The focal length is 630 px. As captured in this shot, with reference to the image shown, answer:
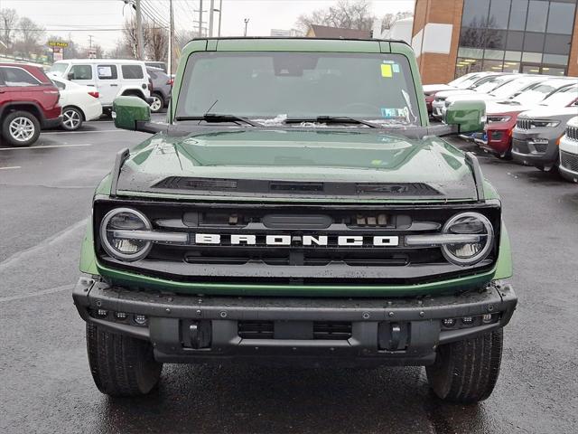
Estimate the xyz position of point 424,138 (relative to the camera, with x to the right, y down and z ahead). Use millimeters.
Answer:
(821, -475, 3811)

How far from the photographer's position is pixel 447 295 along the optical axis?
2762 mm

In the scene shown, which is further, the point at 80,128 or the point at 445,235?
the point at 80,128

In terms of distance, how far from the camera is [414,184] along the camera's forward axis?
272 centimetres

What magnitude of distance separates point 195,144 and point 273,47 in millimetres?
1359

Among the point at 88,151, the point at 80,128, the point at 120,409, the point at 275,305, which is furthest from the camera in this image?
the point at 80,128

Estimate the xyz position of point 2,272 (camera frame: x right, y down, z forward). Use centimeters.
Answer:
(-257, 50, 561)

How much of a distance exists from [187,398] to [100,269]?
105 centimetres

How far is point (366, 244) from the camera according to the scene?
8.80 feet

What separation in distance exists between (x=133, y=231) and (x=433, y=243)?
1290mm

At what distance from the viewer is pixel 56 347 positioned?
4.03 meters

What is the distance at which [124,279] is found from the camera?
106 inches

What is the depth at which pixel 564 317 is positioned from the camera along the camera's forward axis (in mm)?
4777

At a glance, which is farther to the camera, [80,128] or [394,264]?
[80,128]

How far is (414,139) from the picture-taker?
3.74 m

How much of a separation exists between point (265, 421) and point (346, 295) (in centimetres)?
95

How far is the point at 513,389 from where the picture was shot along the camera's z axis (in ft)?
11.8

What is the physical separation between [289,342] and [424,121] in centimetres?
207

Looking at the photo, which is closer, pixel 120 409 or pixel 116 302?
pixel 116 302

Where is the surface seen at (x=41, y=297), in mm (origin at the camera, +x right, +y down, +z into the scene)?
(-1970, 635, 4977)

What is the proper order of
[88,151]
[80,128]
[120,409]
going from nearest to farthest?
1. [120,409]
2. [88,151]
3. [80,128]

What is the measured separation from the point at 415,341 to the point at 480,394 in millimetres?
809

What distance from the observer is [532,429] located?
125 inches
